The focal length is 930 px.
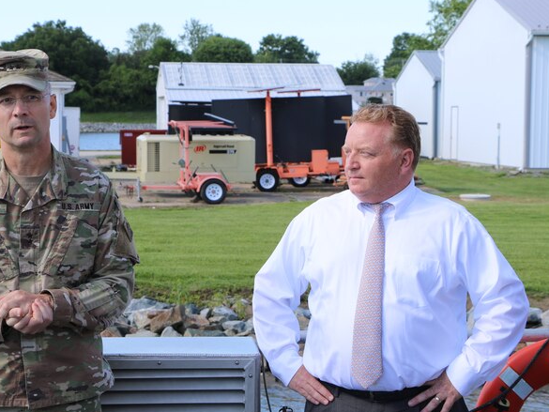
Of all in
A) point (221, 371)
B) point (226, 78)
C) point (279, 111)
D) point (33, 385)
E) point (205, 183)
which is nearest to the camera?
point (33, 385)

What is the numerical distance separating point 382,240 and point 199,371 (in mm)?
839

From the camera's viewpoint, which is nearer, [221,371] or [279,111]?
[221,371]

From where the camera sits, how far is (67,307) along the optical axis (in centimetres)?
282

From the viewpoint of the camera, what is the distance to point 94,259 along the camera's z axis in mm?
3014

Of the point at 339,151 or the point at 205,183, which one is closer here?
the point at 205,183

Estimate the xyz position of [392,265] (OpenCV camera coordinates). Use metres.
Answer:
(0.38, 0.19, 3.04)

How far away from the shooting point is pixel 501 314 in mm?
2975

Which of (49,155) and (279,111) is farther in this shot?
(279,111)

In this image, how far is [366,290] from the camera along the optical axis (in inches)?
119

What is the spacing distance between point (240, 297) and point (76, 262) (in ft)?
25.8

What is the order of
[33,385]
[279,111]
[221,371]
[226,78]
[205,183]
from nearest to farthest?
[33,385], [221,371], [205,183], [279,111], [226,78]

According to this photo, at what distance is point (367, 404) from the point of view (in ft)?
10.0

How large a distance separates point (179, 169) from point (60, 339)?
64.2 feet

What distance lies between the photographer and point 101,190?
3.06 m

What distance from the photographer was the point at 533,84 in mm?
32043

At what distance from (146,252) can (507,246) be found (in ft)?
17.0

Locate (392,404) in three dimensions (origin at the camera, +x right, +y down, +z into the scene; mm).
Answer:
(383, 645, 3043)

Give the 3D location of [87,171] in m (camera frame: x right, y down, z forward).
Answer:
(-0.62, -0.11, 3.07)

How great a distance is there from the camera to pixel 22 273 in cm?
292

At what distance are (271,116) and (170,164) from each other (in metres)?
4.34

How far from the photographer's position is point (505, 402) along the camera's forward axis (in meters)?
3.81

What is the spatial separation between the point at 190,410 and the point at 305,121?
74.4ft
